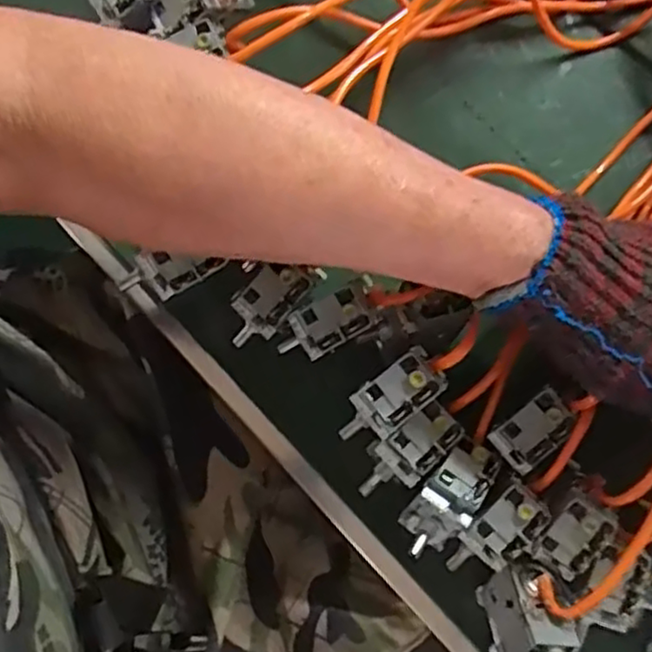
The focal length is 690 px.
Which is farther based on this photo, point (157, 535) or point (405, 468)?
point (157, 535)

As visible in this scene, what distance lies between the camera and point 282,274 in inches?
12.83

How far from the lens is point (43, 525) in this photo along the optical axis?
0.332 meters

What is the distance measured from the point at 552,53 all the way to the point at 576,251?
0.664 ft

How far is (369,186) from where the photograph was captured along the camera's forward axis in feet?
0.864

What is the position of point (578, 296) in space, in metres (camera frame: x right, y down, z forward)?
(0.098, -0.011, 0.268)

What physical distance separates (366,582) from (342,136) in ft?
0.960

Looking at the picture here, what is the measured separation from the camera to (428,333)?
332 millimetres

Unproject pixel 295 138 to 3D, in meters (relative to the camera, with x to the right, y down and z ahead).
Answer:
(-0.011, -0.069, 0.255)

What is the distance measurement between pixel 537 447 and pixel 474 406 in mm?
34

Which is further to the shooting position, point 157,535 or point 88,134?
point 157,535

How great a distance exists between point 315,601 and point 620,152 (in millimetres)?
317

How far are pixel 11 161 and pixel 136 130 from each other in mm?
44

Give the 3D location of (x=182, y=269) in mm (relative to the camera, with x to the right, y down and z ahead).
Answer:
(-66, -26, 322)

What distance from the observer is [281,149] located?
253mm

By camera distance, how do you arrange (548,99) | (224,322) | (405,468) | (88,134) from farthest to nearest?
1. (548,99)
2. (224,322)
3. (405,468)
4. (88,134)

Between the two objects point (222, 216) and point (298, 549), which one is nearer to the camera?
point (222, 216)

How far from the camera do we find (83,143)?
24.2 cm

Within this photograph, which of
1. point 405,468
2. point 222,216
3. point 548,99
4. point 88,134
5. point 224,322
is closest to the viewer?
point 88,134

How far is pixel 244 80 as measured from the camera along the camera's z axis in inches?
10.02

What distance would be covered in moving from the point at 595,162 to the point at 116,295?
30.0 centimetres

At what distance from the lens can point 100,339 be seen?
439 mm

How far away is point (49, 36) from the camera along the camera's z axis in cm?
24.0
